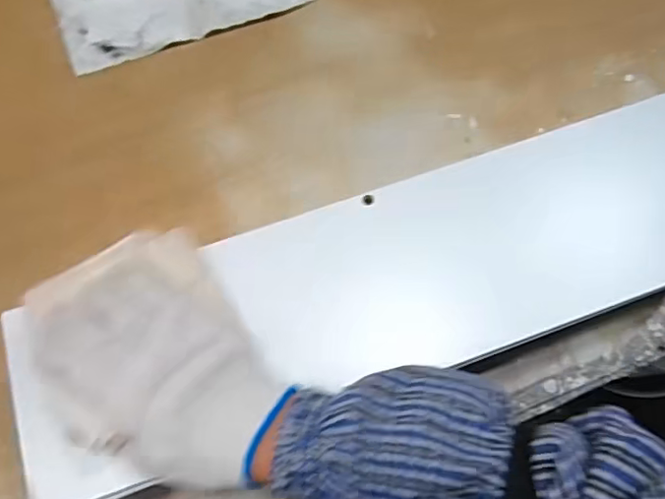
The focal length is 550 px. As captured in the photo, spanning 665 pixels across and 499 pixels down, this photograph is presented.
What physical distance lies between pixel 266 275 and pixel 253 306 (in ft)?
0.081

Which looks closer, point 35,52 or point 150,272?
point 150,272

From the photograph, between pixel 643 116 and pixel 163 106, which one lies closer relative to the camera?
pixel 643 116

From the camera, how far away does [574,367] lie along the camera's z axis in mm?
485

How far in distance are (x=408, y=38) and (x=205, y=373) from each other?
41.9 centimetres

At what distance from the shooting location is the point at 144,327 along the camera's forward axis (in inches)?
14.65

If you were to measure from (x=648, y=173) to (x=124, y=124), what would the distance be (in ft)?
1.638

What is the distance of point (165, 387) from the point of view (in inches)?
13.71

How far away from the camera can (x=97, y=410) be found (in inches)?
13.79

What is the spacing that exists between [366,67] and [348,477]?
433mm

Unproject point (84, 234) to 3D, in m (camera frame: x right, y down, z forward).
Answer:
(-0.240, -0.015, 0.554)

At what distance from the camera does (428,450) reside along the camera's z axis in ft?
0.919

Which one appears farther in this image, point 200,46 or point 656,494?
point 200,46

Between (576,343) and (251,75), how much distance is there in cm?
42.3

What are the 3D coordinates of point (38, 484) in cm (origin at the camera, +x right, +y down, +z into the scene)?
(-19.0, 15.3, 37.6)

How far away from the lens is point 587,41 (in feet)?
1.895

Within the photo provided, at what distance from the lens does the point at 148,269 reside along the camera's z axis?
402mm

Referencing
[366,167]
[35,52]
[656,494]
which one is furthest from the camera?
[35,52]

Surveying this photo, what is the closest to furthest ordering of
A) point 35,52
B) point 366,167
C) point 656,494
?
1. point 656,494
2. point 366,167
3. point 35,52

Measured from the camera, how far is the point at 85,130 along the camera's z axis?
58.2 centimetres

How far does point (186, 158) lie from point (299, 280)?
0.785ft

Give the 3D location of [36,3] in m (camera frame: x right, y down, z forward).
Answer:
(-0.321, -0.269, 0.622)

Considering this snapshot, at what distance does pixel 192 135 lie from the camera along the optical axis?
1.908 ft
